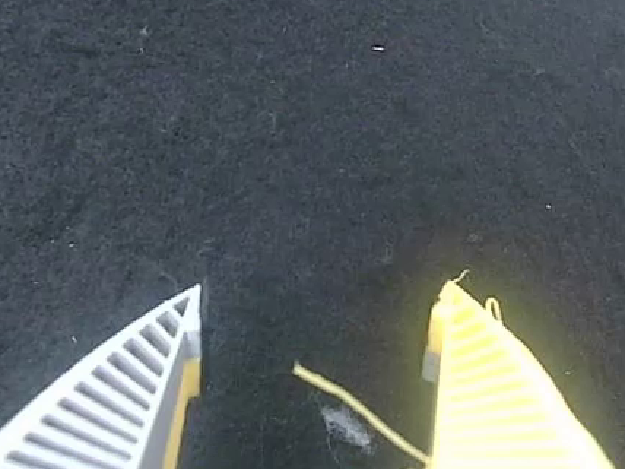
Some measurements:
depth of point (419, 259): 19 centimeters
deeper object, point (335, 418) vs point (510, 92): point (510, 92)
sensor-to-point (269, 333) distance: 17 centimeters
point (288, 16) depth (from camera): 20 centimeters
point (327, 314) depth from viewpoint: 18 centimeters
